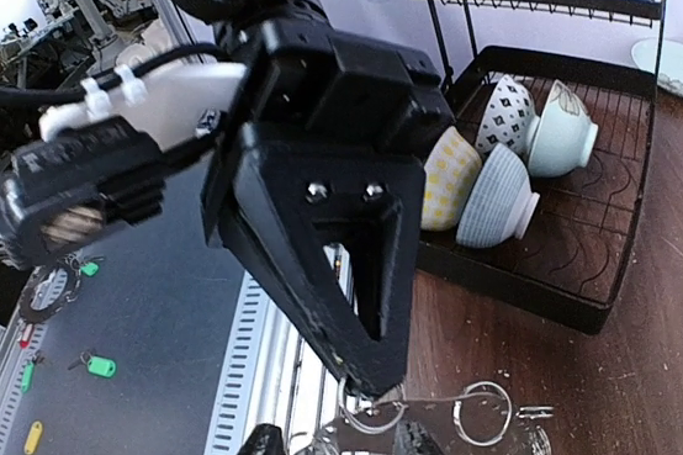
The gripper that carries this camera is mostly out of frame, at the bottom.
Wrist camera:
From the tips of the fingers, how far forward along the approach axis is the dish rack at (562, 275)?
Around 0.251 m to go.
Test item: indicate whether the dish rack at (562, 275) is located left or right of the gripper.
Going by the photo, right.
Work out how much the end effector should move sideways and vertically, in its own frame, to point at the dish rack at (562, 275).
Go 0.226 m right and 0.110 m down.
